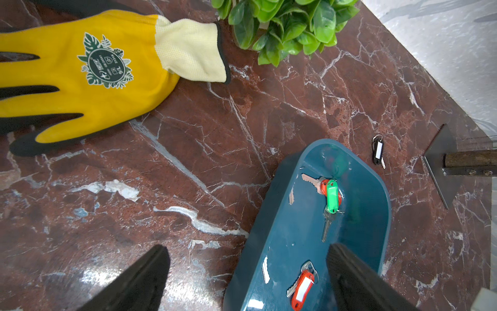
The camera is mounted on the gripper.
Q1. What left/right and up/down correction puts the red-tagged key at pixel (302, 288) dead ahead of the jaws? Give it in inches.
A1. The planar move that aligns the end effector with the red-tagged key at pixel (302, 288) is 2.9 inches right and 6.7 inches down.

